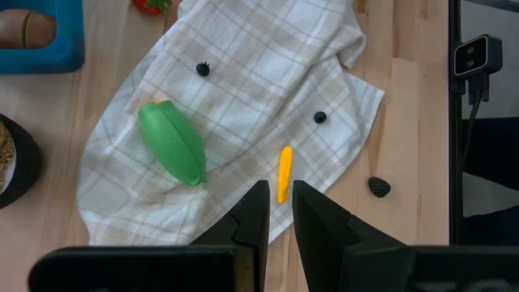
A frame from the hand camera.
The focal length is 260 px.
[request] Determine if the green pod is positioned left of the end effector. Format: JSON
[reply] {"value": true}
[request] how far forward must the claw go to be level with the green pod
[inches] Format: JSON
[reply] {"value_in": 5.2}
[request] How far in front of the end effector tip, along its axis, is the cloth @ x=274, y=45 (inches)? Format: JSON
[reply] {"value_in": 9.8}
[request] Estimate the vertical offset, in the gripper's own frame, from the end-effector axis to the cloth @ x=274, y=45. [inches] Format: JSON Use signs: + is down.
[reply] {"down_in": -2.5}
